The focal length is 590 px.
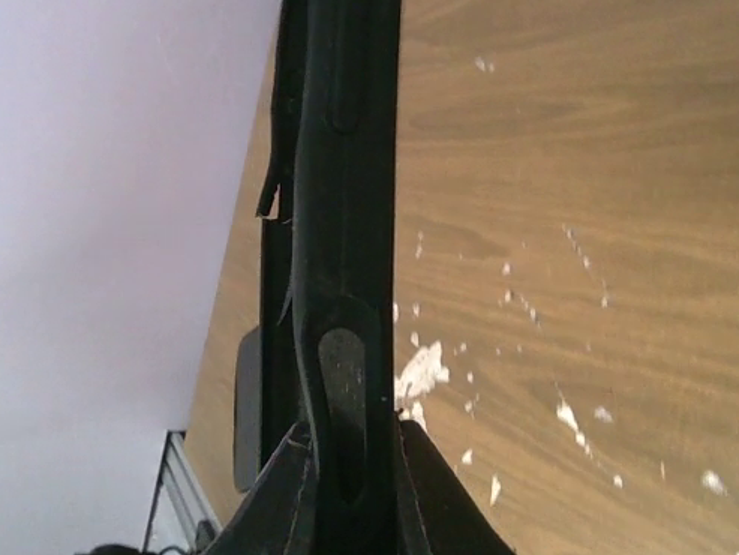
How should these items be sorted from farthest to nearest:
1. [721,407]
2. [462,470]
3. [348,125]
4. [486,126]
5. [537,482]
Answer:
[486,126] → [462,470] → [537,482] → [721,407] → [348,125]

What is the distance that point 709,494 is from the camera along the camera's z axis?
8.38 inches

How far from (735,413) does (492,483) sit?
4.99 inches

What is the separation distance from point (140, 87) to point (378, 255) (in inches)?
30.13

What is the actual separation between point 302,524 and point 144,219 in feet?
2.492

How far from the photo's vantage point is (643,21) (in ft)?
0.877

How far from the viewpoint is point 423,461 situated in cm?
7.3

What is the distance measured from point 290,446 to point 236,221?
69.9 centimetres

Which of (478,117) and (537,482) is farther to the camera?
(478,117)

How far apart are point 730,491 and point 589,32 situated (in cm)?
21.6

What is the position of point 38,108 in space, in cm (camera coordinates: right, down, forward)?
(-39.8, -20.2, 68.1)

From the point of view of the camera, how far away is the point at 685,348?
0.228 meters

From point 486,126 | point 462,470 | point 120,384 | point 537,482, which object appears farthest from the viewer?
point 120,384

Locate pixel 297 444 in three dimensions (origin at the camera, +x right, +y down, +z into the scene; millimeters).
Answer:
(-9, 21, 76)

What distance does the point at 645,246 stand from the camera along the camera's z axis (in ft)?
0.820

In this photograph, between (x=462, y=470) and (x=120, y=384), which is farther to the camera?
(x=120, y=384)

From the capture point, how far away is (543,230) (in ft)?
0.984

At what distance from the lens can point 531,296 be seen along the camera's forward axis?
0.984 ft

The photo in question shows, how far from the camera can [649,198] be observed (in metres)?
0.251

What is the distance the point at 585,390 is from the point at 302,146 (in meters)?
0.230

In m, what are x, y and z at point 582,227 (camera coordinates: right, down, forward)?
(0.101, -0.024, 0.279)

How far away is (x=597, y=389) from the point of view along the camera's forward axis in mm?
258

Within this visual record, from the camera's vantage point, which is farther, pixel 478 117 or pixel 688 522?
pixel 478 117
